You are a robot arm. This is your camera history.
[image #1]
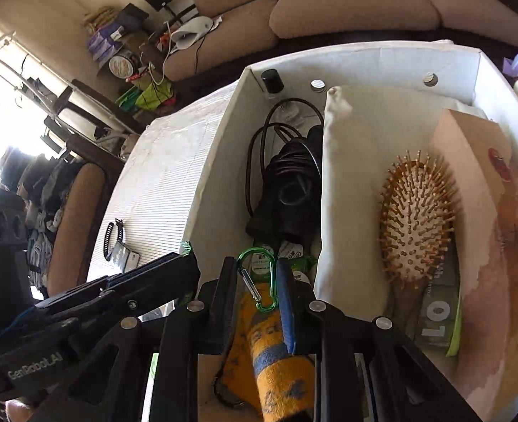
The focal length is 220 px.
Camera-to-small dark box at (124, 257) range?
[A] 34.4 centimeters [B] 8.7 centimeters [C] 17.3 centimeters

[A]

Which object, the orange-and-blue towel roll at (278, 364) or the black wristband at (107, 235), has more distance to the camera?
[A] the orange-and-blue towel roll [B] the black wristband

[B]

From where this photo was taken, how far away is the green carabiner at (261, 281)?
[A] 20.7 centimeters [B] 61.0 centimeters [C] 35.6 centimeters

[A]

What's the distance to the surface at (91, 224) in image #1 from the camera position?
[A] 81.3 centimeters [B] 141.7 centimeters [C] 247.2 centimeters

[A]

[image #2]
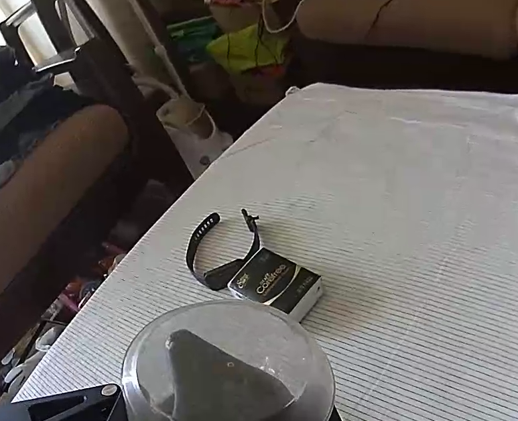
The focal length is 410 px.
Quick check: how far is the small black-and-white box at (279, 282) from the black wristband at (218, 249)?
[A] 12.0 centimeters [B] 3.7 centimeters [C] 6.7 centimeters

[A]

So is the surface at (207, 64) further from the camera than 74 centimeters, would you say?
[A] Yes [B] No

[A]

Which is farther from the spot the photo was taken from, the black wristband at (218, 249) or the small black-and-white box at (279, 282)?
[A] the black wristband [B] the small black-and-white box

[A]

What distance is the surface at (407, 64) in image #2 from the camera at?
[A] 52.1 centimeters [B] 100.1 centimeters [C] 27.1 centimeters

[B]

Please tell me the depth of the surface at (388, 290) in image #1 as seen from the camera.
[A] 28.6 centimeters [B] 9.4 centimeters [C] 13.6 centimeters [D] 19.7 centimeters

[C]

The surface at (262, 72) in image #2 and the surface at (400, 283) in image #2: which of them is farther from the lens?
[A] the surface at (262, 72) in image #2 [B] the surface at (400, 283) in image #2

[A]

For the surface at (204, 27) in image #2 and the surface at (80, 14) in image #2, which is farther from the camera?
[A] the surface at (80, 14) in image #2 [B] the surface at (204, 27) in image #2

[B]

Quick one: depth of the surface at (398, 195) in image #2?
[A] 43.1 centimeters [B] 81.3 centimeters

[A]

